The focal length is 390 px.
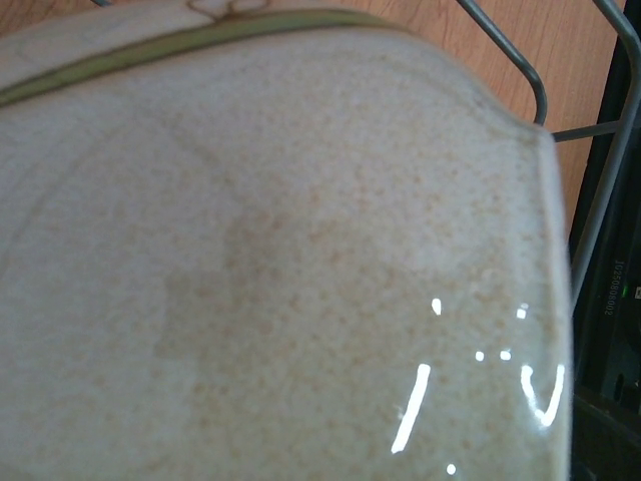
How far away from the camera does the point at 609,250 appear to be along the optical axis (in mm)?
235

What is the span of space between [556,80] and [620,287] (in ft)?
0.417

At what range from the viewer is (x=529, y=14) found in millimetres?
211

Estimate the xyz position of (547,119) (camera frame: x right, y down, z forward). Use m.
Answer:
(0.128, -0.068, 0.216)

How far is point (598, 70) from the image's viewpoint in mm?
235

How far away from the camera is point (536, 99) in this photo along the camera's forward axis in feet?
0.688

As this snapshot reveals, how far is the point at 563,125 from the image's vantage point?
0.221 meters

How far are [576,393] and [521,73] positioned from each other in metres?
0.191

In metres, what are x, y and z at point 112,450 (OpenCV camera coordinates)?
(-0.038, 0.038, 0.071)

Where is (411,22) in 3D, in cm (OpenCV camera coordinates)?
(4.4, -10.2, 18.0)

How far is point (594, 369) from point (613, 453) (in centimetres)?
20.0

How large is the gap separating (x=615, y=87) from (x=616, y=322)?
144 mm

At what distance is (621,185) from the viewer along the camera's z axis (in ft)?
0.796

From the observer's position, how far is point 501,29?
0.665 feet

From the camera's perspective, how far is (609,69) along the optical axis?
0.786 ft

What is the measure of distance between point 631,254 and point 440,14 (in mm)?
181

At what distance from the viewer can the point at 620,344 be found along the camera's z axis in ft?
0.745
